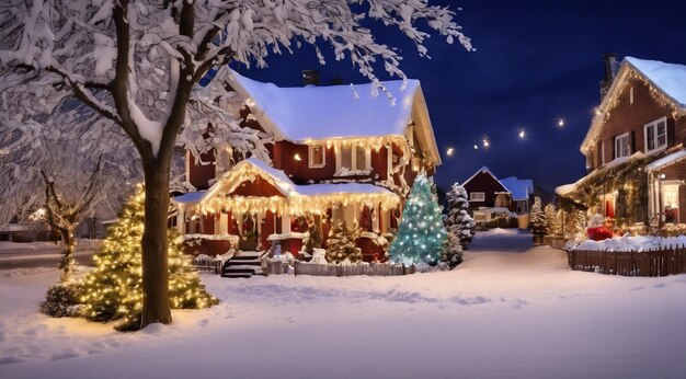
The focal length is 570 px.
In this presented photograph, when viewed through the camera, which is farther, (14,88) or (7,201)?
(7,201)

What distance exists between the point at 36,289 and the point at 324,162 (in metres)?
15.5

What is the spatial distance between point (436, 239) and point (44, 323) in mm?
17253

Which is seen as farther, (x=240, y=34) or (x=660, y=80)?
(x=660, y=80)

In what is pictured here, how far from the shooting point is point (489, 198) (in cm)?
7756

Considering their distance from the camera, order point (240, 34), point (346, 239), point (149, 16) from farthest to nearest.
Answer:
point (346, 239)
point (149, 16)
point (240, 34)

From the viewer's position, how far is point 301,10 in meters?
10.8

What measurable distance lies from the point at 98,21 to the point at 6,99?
108 inches

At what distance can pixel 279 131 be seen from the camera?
29.6 metres

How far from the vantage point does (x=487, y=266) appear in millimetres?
24797

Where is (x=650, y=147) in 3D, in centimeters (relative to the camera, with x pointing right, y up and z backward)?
(1525, 209, -2812)

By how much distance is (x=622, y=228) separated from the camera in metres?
26.8

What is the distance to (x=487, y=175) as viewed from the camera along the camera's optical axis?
78.4 metres

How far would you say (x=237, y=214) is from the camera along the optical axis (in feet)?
95.7

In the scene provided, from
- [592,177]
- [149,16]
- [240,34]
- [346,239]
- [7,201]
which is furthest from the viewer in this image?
[592,177]

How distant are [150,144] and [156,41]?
2072 mm

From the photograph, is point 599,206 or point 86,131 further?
point 599,206

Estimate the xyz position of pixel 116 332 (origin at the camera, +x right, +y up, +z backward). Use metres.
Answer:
(-4.50, -2.84, -11.27)

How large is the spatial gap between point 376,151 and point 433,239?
6422 millimetres

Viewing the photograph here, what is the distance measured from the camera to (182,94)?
457 inches

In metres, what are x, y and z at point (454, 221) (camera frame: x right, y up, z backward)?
(8.61, -2.50, -43.91)

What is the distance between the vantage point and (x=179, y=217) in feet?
97.2

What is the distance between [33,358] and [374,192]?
65.4 feet
